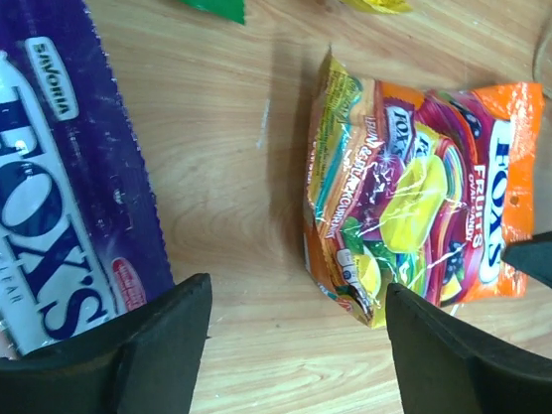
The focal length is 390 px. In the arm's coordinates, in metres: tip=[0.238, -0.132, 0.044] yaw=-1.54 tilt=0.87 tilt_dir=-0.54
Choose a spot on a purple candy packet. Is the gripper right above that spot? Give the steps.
Purple candy packet: pixel (69, 254)
Where the gripper would land: (252, 264)
Offset right in the image: about -0.075 m
Offset up in the image: about 0.017 m
Image right, in the arm's axes = (cos(yaw), sin(yaw)) = (cos(-1.54), sin(-1.54)) = (0.031, -1.000)
Image up, in the arm's axes = (-sin(yaw), cos(yaw)) = (1.000, 0.031)
Move = offset right * image right + offset up * image up = -0.075 * (0.031, -1.000) + 0.017 * (1.000, 0.031) = (0.015, 0.076) m
Goal = tip + move = (0.238, -0.132) + (0.015, 0.076) = (0.253, -0.056) m
Distance to move = sqrt(0.015^2 + 0.076^2) = 0.077 m
Lined up (within 0.02 m)? 0.077 >= 0.02, so no
